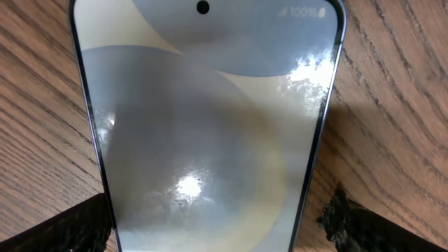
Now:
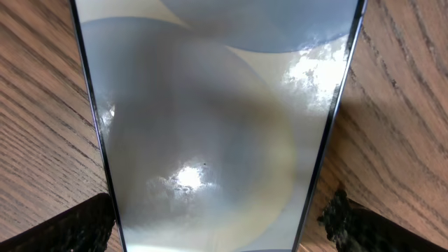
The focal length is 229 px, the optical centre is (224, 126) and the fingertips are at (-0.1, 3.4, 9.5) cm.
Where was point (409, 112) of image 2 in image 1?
[392, 128]
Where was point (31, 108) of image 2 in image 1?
[33, 126]
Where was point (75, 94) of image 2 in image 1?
[76, 114]
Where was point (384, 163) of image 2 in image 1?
[372, 176]
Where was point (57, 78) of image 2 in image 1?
[58, 99]
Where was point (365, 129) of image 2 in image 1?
[351, 144]
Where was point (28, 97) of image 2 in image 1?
[30, 117]
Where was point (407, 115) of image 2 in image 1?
[391, 131]
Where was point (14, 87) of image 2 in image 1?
[18, 108]
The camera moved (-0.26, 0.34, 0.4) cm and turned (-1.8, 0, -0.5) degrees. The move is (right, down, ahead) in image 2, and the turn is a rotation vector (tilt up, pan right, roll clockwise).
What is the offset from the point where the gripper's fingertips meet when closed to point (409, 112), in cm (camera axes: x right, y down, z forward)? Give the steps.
Match in image 1: (392, 128)
Lens distortion: small
Corrected for the turn = (392, 128) rotated by (1.8, 0, 0.5) degrees = (392, 122)
Disparity in x = 392 - 409 = -17 px
Pixels from centre = 392 - 224 = 168 px
Depth = (focal length · move right - pixels from centre · move ahead) / disparity = (229 · (-0.26) - 168 · 0.4) / (-17) = (-59.54 - 67.2) / (-17) = -126.74 / (-17) = 7.5 cm
Right of the camera = (x - centre x) · depth / focal length = (409 - 224) · 7.5 / 229 = 6.1 cm
Down from the camera = (y - centre y) · depth / focal length = (112 - 126) · 7.5 / 229 = -0.5 cm
Offset = (right, down, depth) - fingertips = (6.1, -0.5, 7.5) - (-0.1, 3.4, 9.5) = (6.2, -3.9, -2.0) cm
Would closing now pinch that exact spot? no
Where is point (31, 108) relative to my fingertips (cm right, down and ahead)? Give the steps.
Match in image 1: (33, 126)
Lens distortion: small
Corrected for the turn = (33, 126) rotated by (1.8, 0, 0.5) degrees = (33, 117)
Disparity in y = 117 - 108 = 9 px, too small to triangulate
Depth by eye ≈ 8.1 cm
Right of the camera ≈ -7.0 cm
Down from the camera ≈ -0.7 cm
Offset = (right, down, depth) - fingertips = (-7.0, -0.7, 8.1) - (-0.1, 3.4, 9.5) = (-6.9, -4.1, -1.4) cm
Would closing now pinch that exact spot? no
